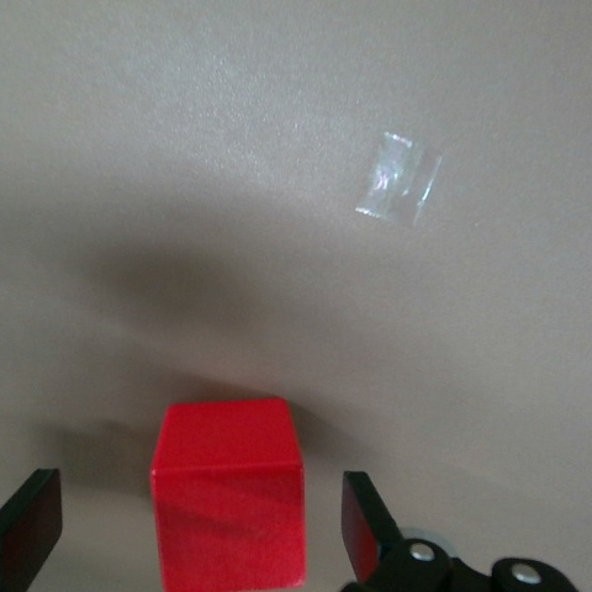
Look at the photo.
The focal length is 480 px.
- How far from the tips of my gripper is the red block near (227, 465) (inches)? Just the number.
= 1.3
